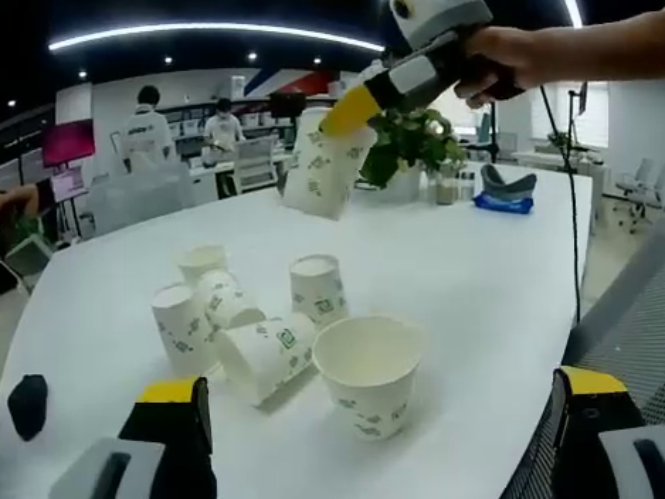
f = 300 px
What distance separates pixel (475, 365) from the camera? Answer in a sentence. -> The z-distance from the camera to pixel (475, 365) is 25.7 centimeters.
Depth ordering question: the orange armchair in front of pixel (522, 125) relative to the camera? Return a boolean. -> This photo doesn't show any orange armchair.
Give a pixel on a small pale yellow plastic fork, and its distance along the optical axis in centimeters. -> I'd need a view that shows the small pale yellow plastic fork, and this one doesn't.
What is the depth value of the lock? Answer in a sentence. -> I'd need a view that shows the lock, and this one doesn't.
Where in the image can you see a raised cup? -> (323, 167)
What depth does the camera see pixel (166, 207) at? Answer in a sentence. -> The distance from the camera to pixel (166, 207) is 104.1 centimeters.
